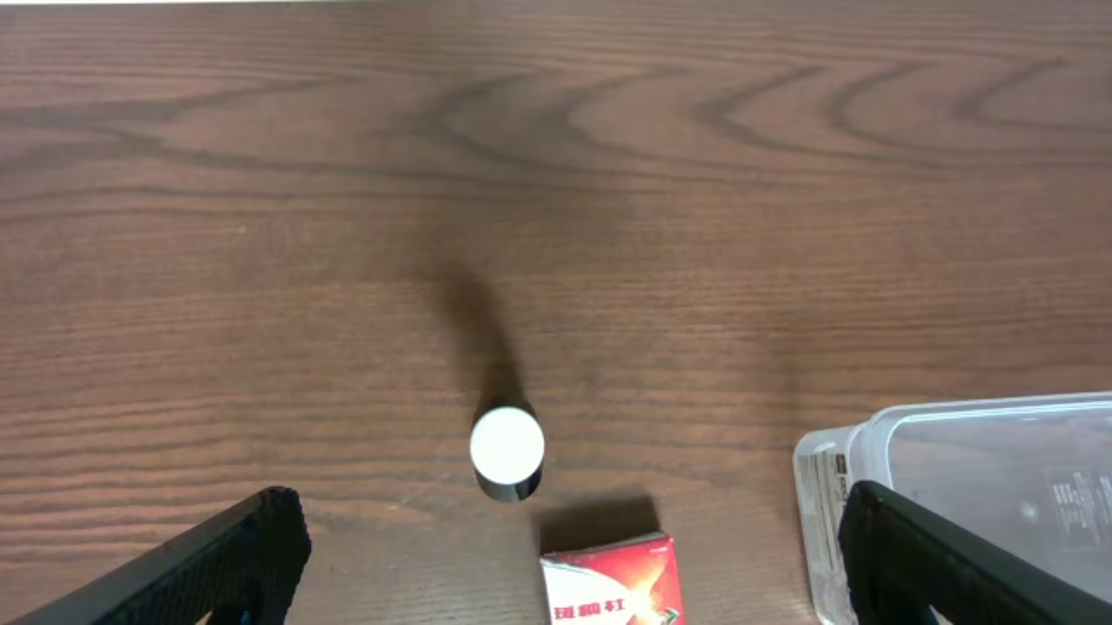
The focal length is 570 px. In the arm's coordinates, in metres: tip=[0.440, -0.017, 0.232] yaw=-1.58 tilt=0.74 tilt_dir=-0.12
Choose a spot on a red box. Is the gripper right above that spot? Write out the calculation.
Red box: at (612, 584)
Going straight down, the gripper lands at: (520, 488)
Gap right in the image ≈ 0.050 m
Gap up in the image ≈ -0.048 m
Image right, in the arm's axes = (cos(yaw), sin(yaw)) = (cos(-1.58), sin(-1.58)) = (-0.009, -1.000)
Image up, in the arm's axes = (-sin(yaw), cos(yaw)) = (1.000, -0.009)
Move = gap right × image right + gap up × image up = 0.050 × (-0.009, -1.000) + (-0.048) × (1.000, -0.009) = (-0.048, -0.050) m
New position = tip + move = (0.440, -0.017) + (-0.048, -0.050) = (0.392, -0.067) m
Length of the move = √((-0.048)² + (-0.050)²) = 0.069 m
Lined up (within 0.02 m)? 0.069 ≥ 0.02, so no
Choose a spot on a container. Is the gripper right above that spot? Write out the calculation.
Container: at (998, 460)
Going straight down, the gripper lands at: (520, 488)
Gap right in the image ≈ 0.306 m
Gap up in the image ≈ 0.016 m
Image right, in the arm's axes = (cos(yaw), sin(yaw)) = (cos(-1.58), sin(-1.58)) = (-0.009, -1.000)
Image up, in the arm's axes = (-sin(yaw), cos(yaw)) = (1.000, -0.009)
Move = gap right × image right + gap up × image up = 0.306 × (-0.009, -1.000) + 0.016 × (1.000, -0.009) = (0.013, -0.306) m
New position = tip + move = (0.440, -0.017) + (0.013, -0.306) = (0.453, -0.323) m
Length of the move = √(0.013² + (-0.306)²) = 0.306 m
Lined up (within 0.02 m)? 0.306 ≥ 0.02, so no
